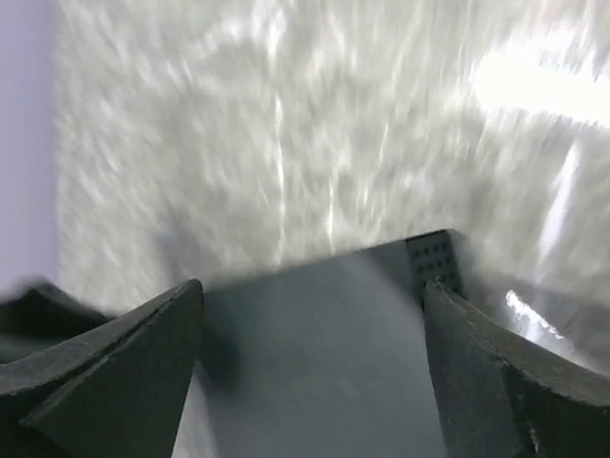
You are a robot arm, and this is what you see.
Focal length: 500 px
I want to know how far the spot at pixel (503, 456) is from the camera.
The camera depth at the spot at pixel (503, 456) is 7.8 centimeters.
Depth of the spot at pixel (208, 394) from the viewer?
The spot at pixel (208, 394) sits 26.5 centimeters from the camera.
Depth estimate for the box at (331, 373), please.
From the look of it, the box at (331, 373) is 18.9 centimeters from the camera.
